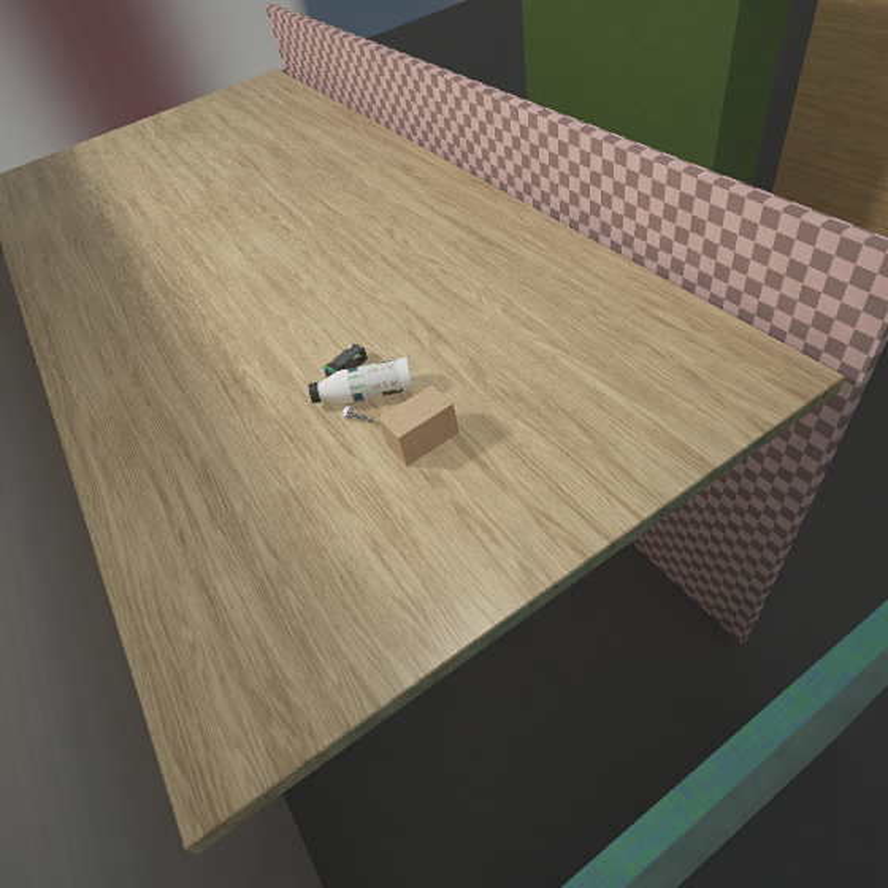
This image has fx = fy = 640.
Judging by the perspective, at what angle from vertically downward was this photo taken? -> 42 degrees
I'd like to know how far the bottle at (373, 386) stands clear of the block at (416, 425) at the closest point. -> 5.3 cm
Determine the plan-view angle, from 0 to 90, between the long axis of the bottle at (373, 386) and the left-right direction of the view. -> 7 degrees
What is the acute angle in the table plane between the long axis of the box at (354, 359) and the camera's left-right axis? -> 49 degrees
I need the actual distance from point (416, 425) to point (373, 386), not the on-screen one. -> 13.1 cm
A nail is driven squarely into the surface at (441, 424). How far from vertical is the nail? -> 90 degrees
